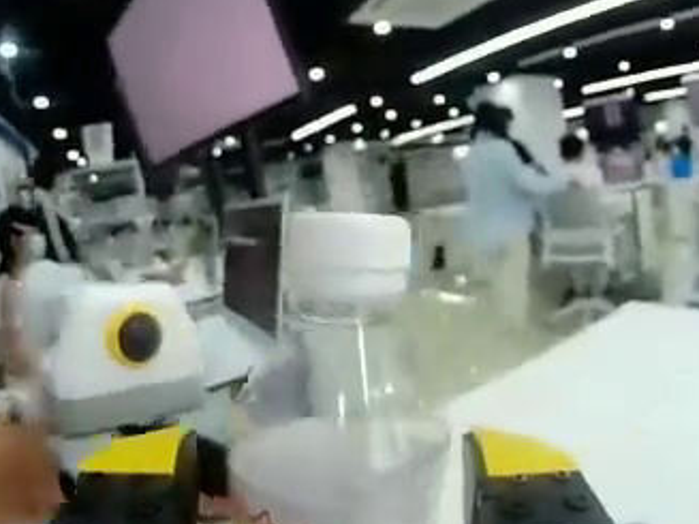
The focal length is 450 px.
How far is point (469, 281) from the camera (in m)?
4.508
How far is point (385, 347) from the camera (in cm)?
10.9
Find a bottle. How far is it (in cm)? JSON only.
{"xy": [338, 439], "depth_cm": 9.6}
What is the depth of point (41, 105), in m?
3.905
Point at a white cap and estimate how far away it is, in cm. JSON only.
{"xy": [338, 255], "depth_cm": 10.5}
